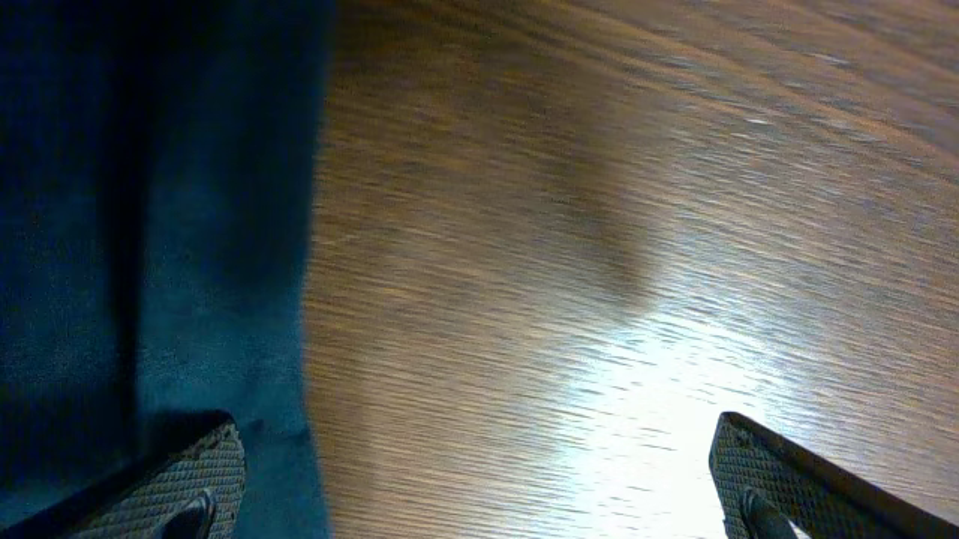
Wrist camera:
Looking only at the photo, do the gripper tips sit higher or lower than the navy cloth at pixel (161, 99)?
lower
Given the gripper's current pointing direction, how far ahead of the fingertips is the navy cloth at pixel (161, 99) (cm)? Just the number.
2.0
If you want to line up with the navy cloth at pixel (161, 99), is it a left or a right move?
left
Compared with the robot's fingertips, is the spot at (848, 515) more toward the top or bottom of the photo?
bottom
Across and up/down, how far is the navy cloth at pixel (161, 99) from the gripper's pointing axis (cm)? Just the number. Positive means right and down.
-5.7, -6.2
